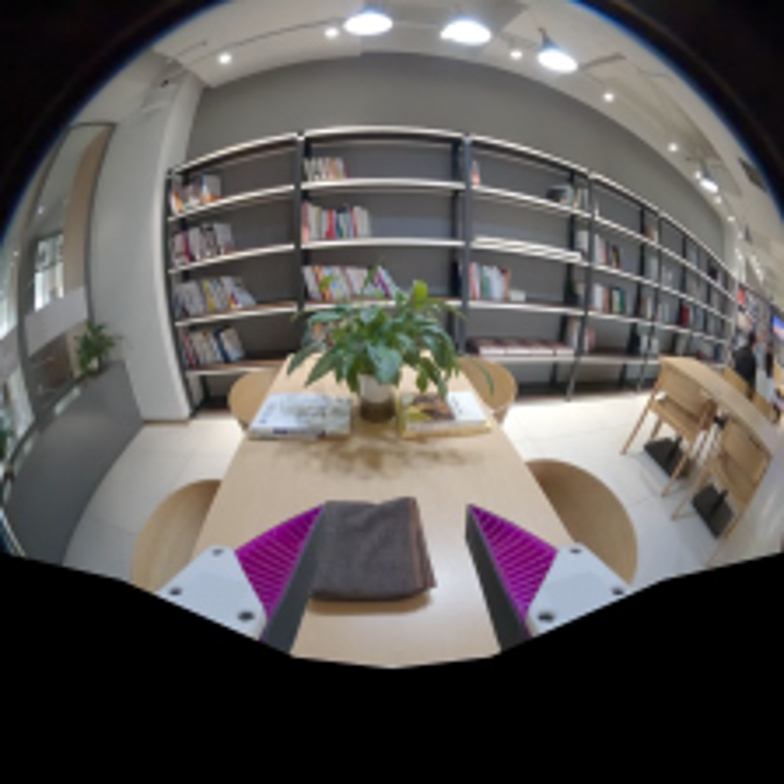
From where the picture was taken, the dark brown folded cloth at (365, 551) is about 42.6 centimetres away.
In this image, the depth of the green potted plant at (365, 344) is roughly 60.6 centimetres.
